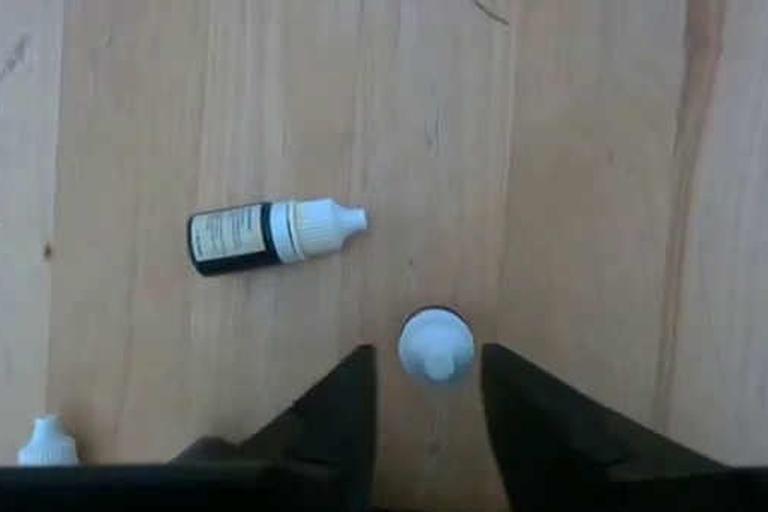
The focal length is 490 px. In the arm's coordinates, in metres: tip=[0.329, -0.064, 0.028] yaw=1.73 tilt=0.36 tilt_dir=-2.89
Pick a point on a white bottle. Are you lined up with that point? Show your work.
White bottle: at (434, 345)
Where the gripper would land: (425, 361)
Offset right in the image ≈ 0.001 m
Offset up in the image ≈ 0.004 m
Image right, in the arm's axes = (cos(yaw), sin(yaw)) = (cos(1.73), sin(1.73)) = (-0.159, 0.987)
Image up, in the arm's axes = (-sin(yaw), cos(yaw)) = (-0.987, -0.159)
Move = offset right · image right + offset up · image up = 0.001 · (-0.159, 0.987) + 0.004 · (-0.987, -0.159) = (-0.004, 0.000) m
Target = tip + move = (0.329, -0.064) + (-0.004, 0.000) = (0.325, -0.064) m
Distance to move = √((-0.004)² + 0.000²) = 0.004 m
Lined up (within 0.02 m)? 0.004 < 0.02, so yes
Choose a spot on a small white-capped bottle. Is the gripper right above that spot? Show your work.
Small white-capped bottle: at (264, 234)
Where the gripper would land: (425, 361)
Offset right in the image ≈ -0.041 m
Offset up in the image ≈ 0.030 m
Image right, in the arm's axes = (cos(yaw), sin(yaw)) = (cos(1.73), sin(1.73)) = (-0.159, 0.987)
Image up, in the arm's axes = (-sin(yaw), cos(yaw)) = (-0.987, -0.159)
Move = offset right · image right + offset up · image up = -0.041 · (-0.159, 0.987) + 0.030 · (-0.987, -0.159) = (-0.023, -0.045) m
Target = tip + move = (0.329, -0.064) + (-0.023, -0.045) = (0.306, -0.109) m
Distance to move = √((-0.023)² + (-0.045)²) = 0.051 m
Lined up (within 0.02 m)? 0.051 ≥ 0.02, so no
